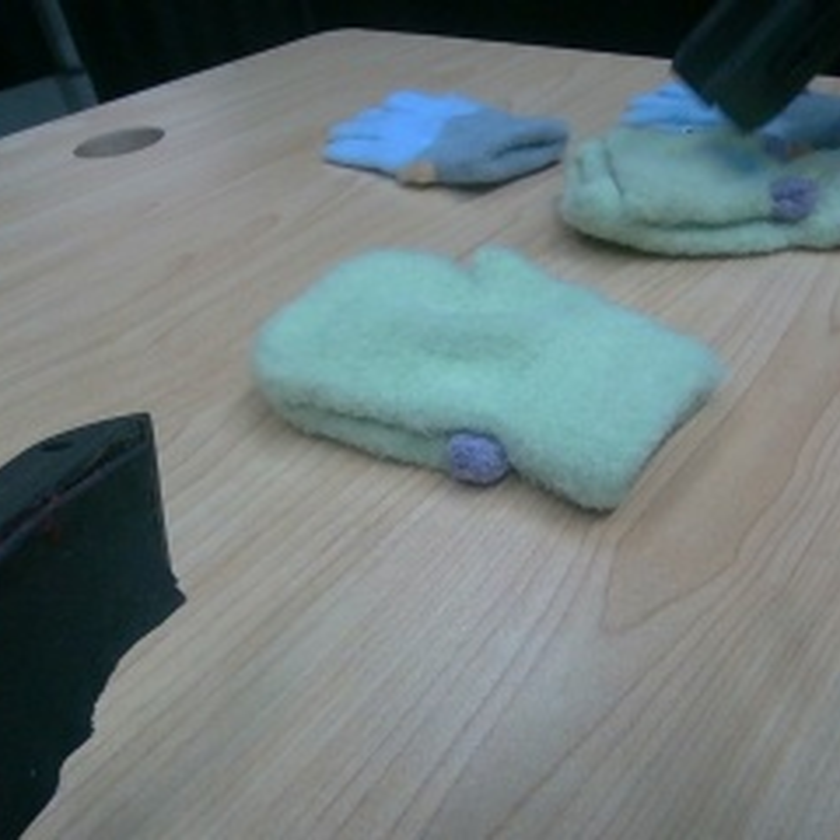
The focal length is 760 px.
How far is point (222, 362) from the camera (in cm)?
23.9
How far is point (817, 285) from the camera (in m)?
0.245
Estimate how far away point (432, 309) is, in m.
0.210
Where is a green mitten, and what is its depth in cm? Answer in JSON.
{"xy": [467, 369], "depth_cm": 19.3}
